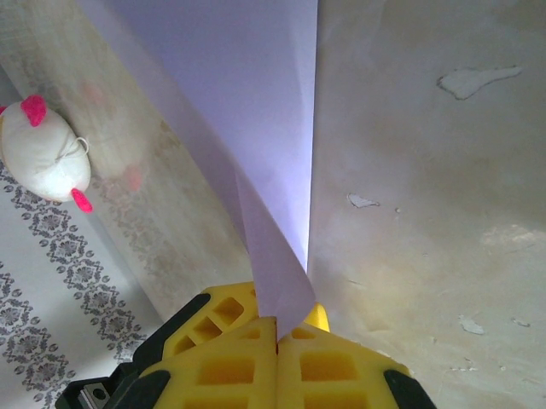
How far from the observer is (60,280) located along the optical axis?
24.93 inches

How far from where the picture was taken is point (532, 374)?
0.333 ft

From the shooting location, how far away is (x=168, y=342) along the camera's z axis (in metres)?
0.136

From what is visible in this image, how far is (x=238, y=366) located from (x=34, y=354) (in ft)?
2.315

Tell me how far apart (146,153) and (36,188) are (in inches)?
8.56

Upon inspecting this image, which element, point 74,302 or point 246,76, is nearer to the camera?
point 246,76

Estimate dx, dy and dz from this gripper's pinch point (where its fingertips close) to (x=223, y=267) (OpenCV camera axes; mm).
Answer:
(-38, 9, 161)

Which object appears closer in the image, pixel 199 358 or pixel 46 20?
pixel 199 358

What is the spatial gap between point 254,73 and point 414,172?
0.064m

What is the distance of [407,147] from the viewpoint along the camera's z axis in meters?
0.096

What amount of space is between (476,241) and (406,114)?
0.135ft

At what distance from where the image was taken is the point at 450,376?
128 mm

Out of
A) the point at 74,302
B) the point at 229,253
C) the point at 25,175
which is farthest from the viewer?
the point at 74,302

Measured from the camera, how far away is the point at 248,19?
0.109 metres

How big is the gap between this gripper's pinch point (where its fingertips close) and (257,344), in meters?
0.021

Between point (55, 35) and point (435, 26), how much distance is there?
328 mm

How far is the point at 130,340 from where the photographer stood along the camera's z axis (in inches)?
26.31

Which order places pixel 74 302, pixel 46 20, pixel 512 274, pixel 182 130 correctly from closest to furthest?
pixel 512 274 < pixel 182 130 < pixel 46 20 < pixel 74 302

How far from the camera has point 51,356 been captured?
60.3 cm

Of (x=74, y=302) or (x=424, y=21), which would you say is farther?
(x=74, y=302)

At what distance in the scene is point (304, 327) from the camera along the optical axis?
0.083 metres

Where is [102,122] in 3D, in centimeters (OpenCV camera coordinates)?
(-15.9, -8.0, 31.0)

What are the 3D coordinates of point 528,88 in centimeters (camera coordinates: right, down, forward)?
(5.3, -2.5, 6.9)

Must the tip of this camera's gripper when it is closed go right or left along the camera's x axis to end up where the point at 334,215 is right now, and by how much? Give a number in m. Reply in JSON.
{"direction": "right", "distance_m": 0.024}

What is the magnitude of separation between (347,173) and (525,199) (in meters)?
0.052

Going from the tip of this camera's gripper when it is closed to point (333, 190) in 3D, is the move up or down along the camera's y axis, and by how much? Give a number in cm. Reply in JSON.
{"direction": "up", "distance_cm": 4.2}

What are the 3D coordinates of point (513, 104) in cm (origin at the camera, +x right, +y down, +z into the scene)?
(5.2, -2.3, 7.2)
